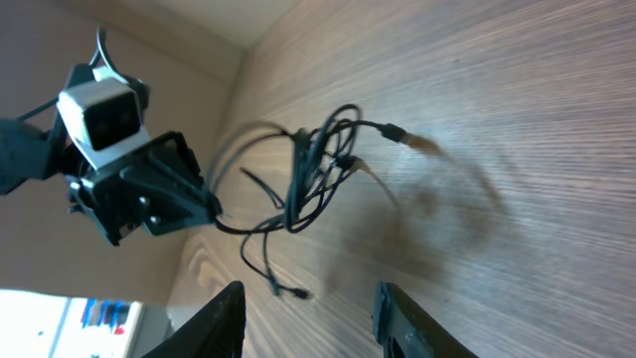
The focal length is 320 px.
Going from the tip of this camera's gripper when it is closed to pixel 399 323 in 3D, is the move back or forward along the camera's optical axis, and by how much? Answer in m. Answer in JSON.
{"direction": "back", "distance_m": 0.022}

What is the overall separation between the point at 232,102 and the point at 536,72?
31.47 inches

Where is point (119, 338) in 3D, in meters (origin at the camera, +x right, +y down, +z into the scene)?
(-1.138, 0.936, 1.862)

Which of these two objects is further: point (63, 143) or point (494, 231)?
point (63, 143)

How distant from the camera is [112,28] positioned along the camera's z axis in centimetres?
80.5

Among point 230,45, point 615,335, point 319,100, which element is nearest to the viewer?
point 615,335

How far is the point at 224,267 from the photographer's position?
621 mm

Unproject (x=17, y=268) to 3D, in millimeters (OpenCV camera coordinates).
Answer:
(-671, 205, 721)

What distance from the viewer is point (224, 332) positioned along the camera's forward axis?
71 millimetres

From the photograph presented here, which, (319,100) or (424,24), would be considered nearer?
(424,24)

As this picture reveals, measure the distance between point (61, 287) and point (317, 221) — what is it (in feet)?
2.42

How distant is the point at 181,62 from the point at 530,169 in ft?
2.94

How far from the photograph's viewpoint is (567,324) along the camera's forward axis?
0.593 ft

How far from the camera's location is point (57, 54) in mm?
767

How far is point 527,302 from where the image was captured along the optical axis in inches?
7.84

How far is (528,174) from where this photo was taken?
0.22 meters

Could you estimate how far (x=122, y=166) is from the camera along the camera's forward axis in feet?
0.82

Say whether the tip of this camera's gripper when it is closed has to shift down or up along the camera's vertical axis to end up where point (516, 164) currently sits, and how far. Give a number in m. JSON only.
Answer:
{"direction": "up", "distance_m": 0.044}

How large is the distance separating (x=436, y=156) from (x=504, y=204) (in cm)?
7.5

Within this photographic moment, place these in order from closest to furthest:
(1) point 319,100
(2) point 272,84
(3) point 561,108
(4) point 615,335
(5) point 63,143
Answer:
(4) point 615,335 < (3) point 561,108 < (5) point 63,143 < (1) point 319,100 < (2) point 272,84

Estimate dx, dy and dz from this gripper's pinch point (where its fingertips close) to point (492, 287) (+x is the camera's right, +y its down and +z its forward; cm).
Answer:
(12.2, 4.0, 12.4)

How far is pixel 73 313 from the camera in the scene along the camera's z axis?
177.0 centimetres

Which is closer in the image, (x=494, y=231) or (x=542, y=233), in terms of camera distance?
(x=542, y=233)

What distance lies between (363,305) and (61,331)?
7.226 ft

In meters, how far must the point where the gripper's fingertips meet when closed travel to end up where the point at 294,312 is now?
0.33

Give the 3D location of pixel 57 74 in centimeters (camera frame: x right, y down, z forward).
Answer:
(-62.0, -25.1, 76.8)

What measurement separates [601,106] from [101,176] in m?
0.34
